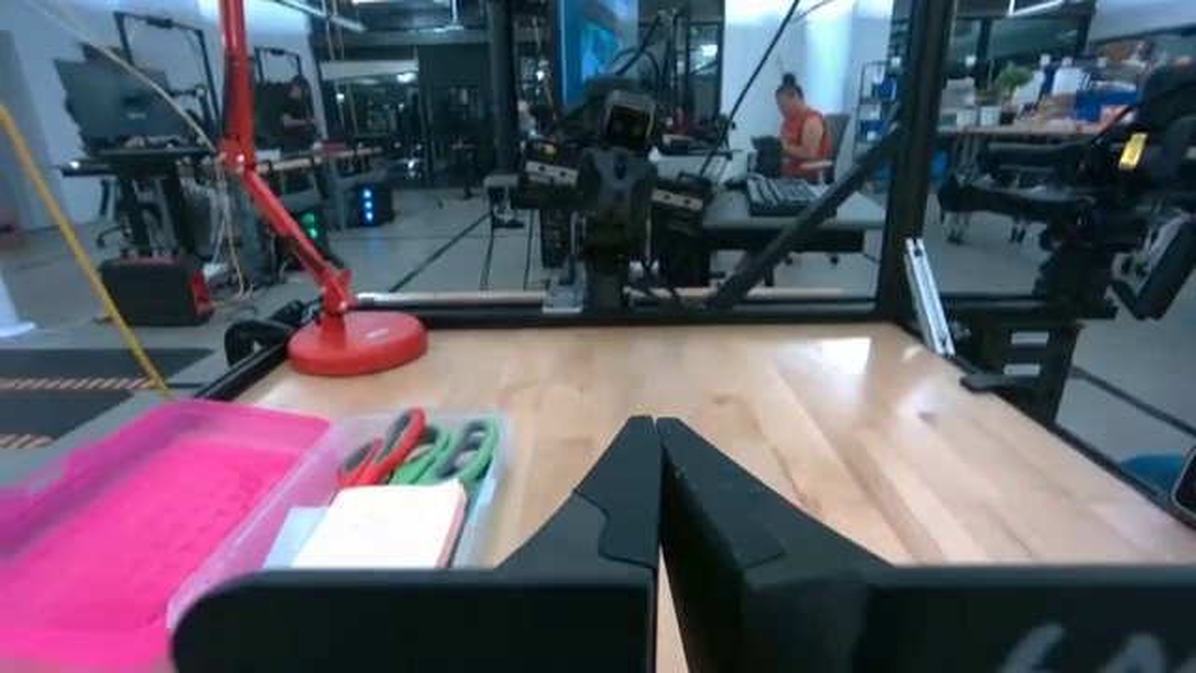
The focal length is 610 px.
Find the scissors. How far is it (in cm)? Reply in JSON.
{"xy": [376, 458], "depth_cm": 40.4}
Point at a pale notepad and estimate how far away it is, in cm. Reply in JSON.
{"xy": [387, 526], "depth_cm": 32.4}
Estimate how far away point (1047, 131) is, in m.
4.034
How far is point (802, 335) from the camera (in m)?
0.719
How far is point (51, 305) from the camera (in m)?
3.684
